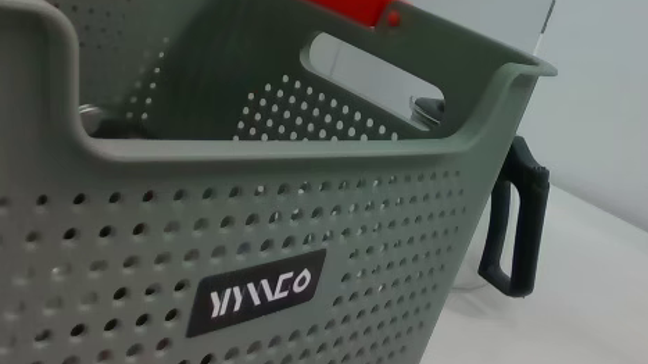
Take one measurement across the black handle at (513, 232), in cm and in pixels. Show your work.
True span ≈ 10.5 cm
Edge pixels: (504, 294), (527, 144)
Span in pixels = sqrt((527 - 504)^2 + (294 - 144)^2) = 152 px
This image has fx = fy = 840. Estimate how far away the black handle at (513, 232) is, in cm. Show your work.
Depth = focal length * true span / span in pixels = 840 * 10.5 / 152 = 58.0 cm
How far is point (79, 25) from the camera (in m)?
0.477
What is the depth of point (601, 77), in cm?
99.9
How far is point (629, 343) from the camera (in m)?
0.629
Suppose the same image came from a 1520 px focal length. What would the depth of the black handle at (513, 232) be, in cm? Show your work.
Depth = focal length * true span / span in pixels = 1520 * 10.5 / 152 = 105.0 cm
